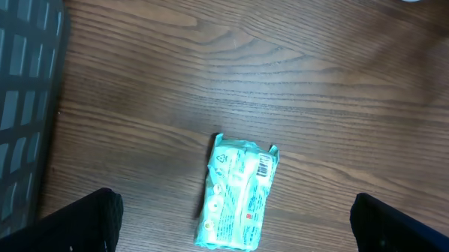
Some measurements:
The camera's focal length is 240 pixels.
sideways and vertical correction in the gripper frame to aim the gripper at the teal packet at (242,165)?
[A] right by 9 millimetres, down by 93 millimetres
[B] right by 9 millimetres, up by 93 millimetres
[A] right by 9 millimetres, down by 93 millimetres

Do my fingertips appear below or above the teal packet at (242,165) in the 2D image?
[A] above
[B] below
[B] below

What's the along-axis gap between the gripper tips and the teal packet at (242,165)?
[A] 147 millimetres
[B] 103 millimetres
[A] 147 millimetres

